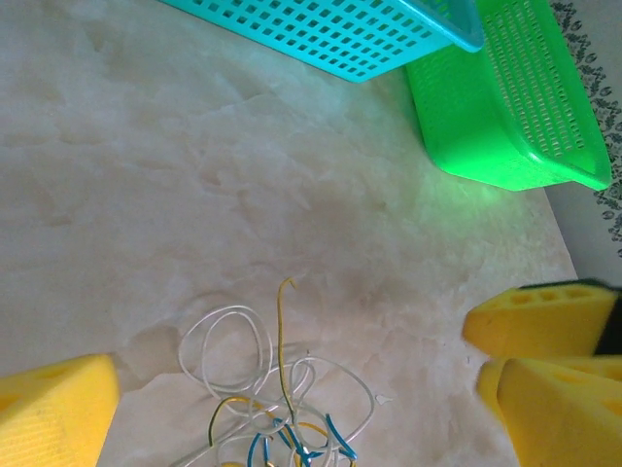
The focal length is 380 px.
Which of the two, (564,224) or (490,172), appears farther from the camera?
(564,224)

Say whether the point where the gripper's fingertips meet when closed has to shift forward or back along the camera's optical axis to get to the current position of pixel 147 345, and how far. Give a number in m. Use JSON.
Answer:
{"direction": "forward", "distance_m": 0.093}

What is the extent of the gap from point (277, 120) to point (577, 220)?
1.831 ft

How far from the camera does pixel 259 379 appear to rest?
215 mm

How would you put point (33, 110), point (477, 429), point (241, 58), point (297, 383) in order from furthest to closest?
1. point (477, 429)
2. point (241, 58)
3. point (297, 383)
4. point (33, 110)

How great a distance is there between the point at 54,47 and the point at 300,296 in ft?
0.653

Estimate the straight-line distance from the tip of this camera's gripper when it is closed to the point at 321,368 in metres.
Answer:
0.155

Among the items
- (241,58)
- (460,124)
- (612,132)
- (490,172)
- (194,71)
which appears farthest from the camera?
(612,132)

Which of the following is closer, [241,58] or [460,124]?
[241,58]

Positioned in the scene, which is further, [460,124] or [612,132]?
[612,132]

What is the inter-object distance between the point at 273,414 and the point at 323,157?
0.619 ft

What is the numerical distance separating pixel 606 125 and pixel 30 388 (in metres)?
0.742

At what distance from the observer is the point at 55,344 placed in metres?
0.165

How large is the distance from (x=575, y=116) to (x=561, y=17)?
26.5 cm

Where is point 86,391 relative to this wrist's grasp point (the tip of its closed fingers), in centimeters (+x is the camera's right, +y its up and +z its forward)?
(-4.9, 0.0, -1.1)

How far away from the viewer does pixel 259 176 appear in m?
0.260

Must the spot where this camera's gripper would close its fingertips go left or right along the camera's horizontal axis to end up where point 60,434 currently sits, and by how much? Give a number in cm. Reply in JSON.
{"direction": "left", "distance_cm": 4.9}

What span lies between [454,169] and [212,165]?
26.0 centimetres

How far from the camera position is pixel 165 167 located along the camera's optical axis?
222mm

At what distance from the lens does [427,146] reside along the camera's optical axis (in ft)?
1.287

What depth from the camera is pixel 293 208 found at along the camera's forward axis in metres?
0.269

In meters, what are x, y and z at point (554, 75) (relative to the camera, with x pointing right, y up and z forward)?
(0.325, 0.209, 0.491)

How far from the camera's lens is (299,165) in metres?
0.285

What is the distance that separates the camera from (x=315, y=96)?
1.052 feet

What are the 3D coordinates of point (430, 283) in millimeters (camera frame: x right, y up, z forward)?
(110, -41, 333)

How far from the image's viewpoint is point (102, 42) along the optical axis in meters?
0.222

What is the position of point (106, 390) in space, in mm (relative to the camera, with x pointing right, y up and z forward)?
(-48, -37, 91)
